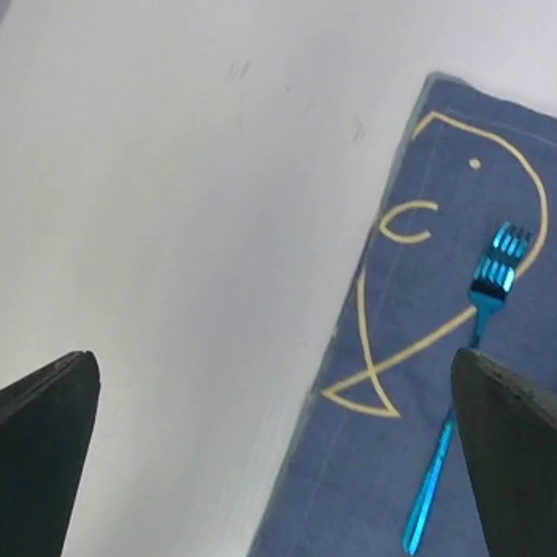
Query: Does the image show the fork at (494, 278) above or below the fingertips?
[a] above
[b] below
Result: a
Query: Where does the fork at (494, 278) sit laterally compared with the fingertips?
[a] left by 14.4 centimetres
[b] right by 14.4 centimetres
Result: b
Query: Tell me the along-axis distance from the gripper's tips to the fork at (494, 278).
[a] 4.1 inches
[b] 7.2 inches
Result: b
